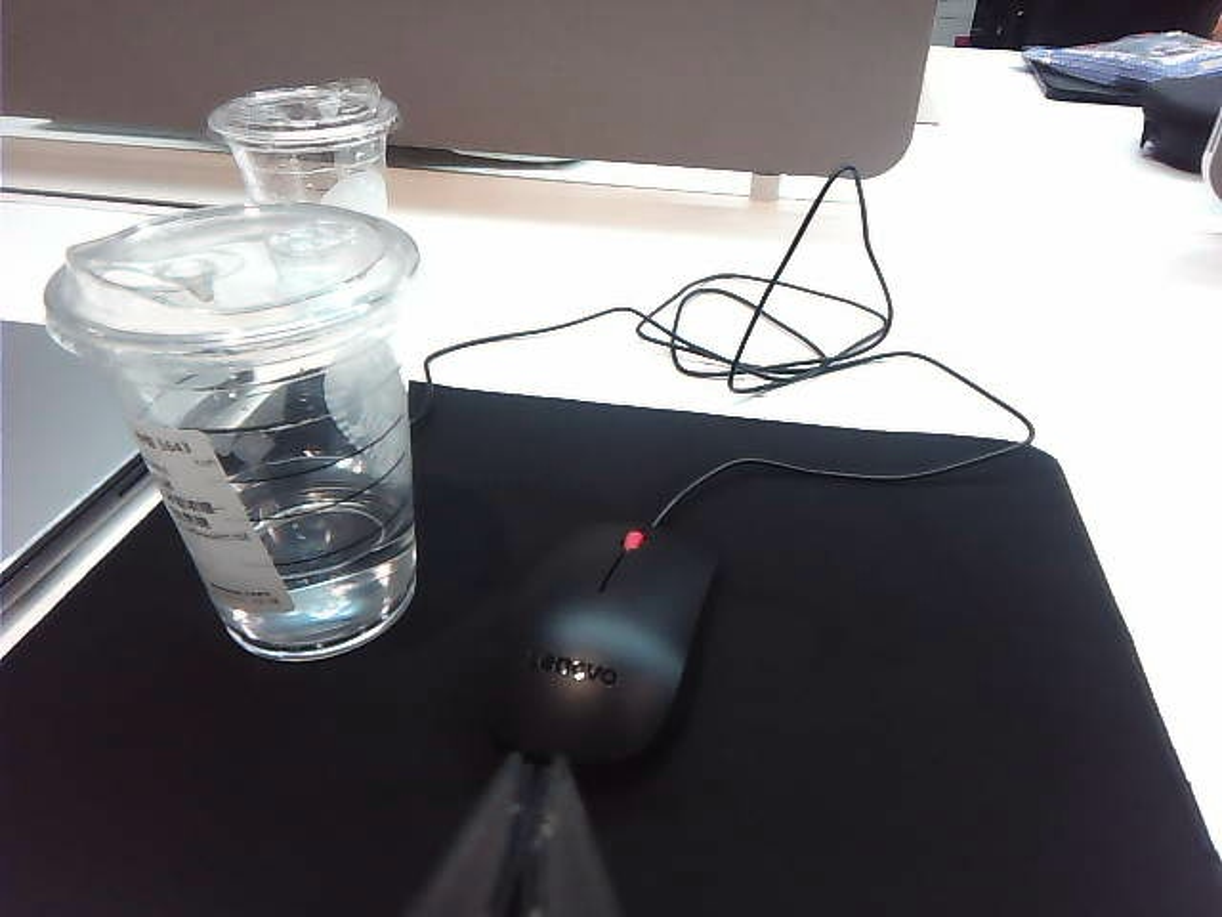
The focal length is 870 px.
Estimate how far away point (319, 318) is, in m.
0.223
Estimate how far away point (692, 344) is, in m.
0.475
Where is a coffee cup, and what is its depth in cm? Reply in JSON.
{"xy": [270, 423], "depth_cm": 23.1}
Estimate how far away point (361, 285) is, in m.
0.235
